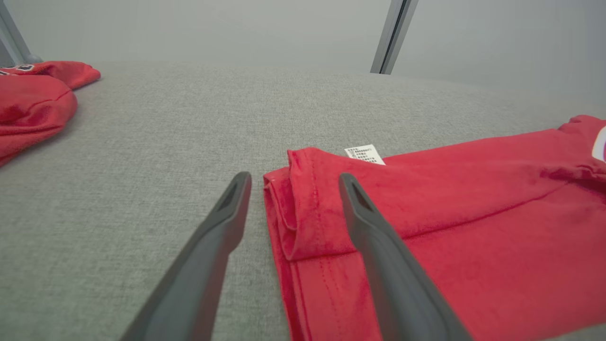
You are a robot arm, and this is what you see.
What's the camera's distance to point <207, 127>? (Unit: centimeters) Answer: 21.1 centimeters
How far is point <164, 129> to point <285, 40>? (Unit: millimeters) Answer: 507 millimeters
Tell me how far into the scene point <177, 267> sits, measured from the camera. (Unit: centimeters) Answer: 6.9 centimeters
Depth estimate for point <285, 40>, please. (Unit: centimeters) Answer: 61.1 centimeters
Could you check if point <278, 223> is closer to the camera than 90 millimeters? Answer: no
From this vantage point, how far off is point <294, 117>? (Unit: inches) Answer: 9.3 inches
